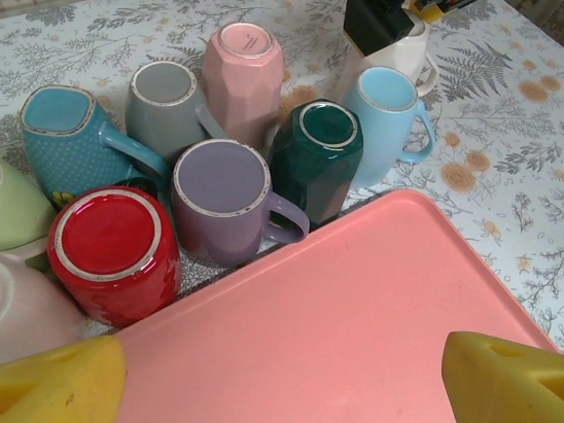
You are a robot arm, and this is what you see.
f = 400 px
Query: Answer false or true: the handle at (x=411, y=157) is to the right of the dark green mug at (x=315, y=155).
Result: True
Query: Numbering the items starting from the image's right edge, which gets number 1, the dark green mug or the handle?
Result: The handle
